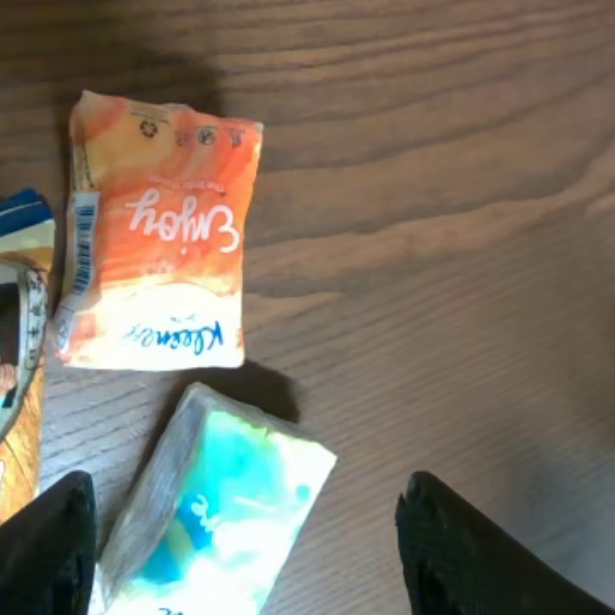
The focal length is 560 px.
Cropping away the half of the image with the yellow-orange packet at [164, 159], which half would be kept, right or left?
right
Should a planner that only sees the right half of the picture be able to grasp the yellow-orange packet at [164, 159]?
no
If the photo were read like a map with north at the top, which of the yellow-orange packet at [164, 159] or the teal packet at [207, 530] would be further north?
the yellow-orange packet
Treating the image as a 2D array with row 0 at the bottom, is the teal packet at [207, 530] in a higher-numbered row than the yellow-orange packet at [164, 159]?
no
